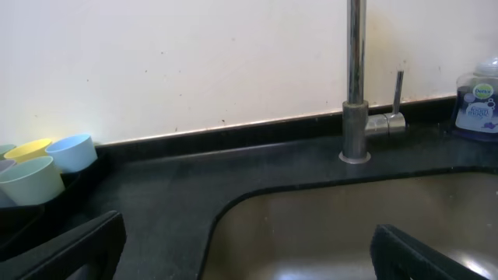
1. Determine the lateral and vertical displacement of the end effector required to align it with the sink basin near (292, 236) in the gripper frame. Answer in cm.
6.6 cm right, then 24.2 cm down
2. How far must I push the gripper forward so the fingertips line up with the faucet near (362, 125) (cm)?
27.0 cm
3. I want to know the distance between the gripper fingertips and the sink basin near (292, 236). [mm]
329 mm
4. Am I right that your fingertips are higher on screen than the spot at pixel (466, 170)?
no
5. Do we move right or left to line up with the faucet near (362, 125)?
right
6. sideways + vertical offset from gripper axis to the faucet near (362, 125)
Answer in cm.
16.0 cm right, then 7.7 cm down
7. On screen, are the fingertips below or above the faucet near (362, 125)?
below
